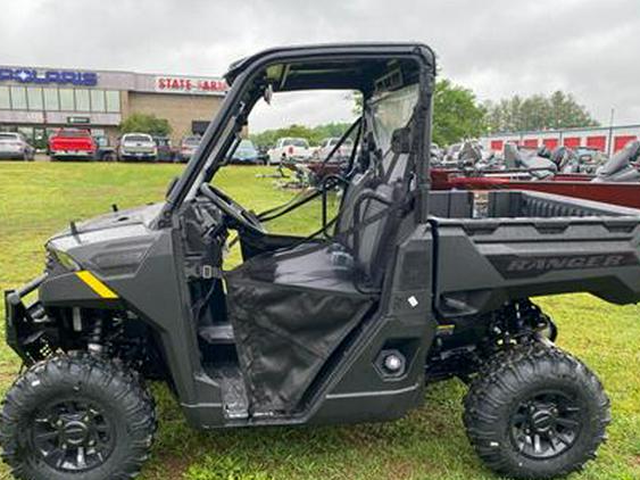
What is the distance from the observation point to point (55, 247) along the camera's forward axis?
2.56 meters

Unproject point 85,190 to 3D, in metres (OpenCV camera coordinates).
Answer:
(-6.48, -1.37, 15.65)

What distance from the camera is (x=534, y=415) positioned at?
8.82ft

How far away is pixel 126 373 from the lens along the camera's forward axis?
256 cm

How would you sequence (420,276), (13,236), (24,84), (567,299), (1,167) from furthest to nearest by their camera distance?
(24,84) → (1,167) → (13,236) → (567,299) → (420,276)

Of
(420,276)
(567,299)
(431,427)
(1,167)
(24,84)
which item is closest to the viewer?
(420,276)

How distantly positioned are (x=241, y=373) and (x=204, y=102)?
48.4m

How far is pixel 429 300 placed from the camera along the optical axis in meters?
2.50

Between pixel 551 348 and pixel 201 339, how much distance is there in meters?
1.75

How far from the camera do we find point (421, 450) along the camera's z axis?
294cm

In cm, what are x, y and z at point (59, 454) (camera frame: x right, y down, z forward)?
(-117, 96, 254)

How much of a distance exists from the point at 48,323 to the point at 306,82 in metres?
1.81

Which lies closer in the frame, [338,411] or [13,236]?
[338,411]

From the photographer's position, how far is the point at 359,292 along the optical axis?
2587 millimetres

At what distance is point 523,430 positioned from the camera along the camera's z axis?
2728 millimetres

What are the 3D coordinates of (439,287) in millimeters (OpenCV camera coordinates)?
(534, 211, 2501)

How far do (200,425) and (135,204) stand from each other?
436 inches

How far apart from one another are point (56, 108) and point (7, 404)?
5442 cm

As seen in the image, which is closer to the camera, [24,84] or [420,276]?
[420,276]

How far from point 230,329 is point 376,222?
961 mm

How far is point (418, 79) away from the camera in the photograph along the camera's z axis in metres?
2.45

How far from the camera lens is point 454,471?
276 centimetres
